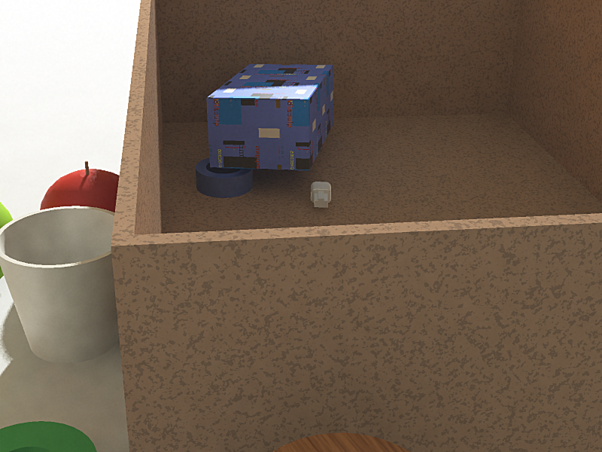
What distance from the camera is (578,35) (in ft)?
2.558

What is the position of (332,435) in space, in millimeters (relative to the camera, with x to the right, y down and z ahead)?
(12, 76, 310)

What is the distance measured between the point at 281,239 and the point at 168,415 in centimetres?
9.1

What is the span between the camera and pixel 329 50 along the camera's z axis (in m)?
0.899

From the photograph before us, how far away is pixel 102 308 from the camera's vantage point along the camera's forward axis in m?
0.518

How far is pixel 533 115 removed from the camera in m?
0.887

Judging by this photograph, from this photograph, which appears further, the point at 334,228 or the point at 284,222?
the point at 284,222

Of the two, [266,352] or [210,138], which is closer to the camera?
[266,352]

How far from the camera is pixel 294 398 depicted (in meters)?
0.354

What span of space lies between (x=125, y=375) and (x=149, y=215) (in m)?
0.143

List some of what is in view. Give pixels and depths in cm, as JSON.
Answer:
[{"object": "cup", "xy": [62, 294], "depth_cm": 49.7}, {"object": "box", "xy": [271, 117], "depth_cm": 71.9}]

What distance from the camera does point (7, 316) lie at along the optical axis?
57.5 centimetres

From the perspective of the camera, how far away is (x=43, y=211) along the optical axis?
550mm

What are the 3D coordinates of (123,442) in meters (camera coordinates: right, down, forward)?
(-0.098, 0.119, 0.466)

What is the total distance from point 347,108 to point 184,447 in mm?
623

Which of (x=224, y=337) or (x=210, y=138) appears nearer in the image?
(x=224, y=337)

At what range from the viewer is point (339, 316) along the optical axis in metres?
0.339

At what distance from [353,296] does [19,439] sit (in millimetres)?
212
